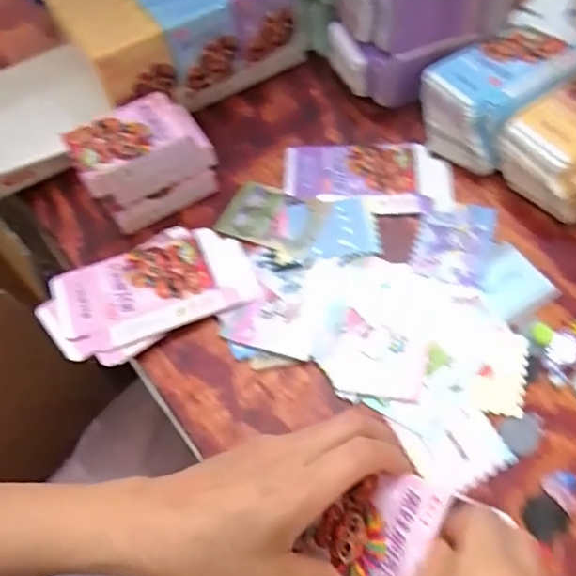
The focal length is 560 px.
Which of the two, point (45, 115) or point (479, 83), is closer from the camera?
point (479, 83)

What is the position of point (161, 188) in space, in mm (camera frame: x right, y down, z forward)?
(-107, -85, 502)

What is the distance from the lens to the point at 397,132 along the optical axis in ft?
1.781

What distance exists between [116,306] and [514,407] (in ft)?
1.033

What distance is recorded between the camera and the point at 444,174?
19.96 inches

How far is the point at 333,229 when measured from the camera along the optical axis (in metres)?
0.484

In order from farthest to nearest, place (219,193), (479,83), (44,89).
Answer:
(44,89), (219,193), (479,83)

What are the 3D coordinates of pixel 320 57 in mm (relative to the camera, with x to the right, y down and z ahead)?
(37, -247, 608)

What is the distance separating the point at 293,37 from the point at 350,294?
0.293m

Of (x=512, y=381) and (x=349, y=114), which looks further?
(x=349, y=114)

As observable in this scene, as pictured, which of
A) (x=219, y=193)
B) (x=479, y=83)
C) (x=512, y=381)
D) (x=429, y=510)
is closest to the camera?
(x=429, y=510)

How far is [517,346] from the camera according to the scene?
0.409 m

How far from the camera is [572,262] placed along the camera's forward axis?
44.4 cm

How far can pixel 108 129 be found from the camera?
1.601 feet

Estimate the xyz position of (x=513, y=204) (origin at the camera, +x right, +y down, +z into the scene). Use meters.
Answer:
(0.201, -0.075, 0.482)

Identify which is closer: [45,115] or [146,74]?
[146,74]

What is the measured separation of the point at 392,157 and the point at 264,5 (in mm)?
187

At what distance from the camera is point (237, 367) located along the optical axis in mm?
435

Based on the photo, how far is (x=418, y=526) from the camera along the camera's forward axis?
0.293 m

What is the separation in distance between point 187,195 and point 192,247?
57 mm

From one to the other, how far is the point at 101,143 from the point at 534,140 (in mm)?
355

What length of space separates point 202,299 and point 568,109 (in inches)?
13.55

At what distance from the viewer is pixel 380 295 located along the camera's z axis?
44.5 centimetres
